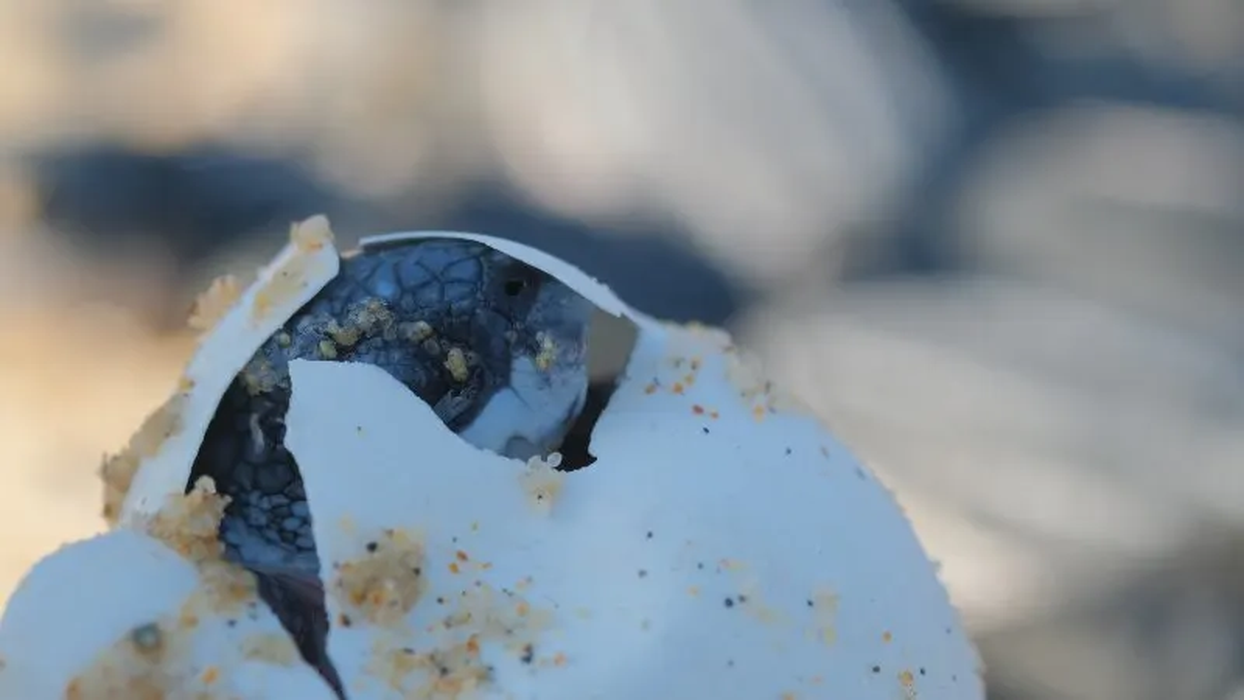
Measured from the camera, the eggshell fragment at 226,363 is 7.7 centimeters away.
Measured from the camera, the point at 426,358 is 7.8 centimeters away.
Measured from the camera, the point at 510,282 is 8.0 centimeters away.
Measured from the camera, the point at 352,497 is 6.8 centimeters away.
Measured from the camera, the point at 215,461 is 7.6 centimeters away.
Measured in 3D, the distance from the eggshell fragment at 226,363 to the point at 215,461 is 0.4 centimeters.
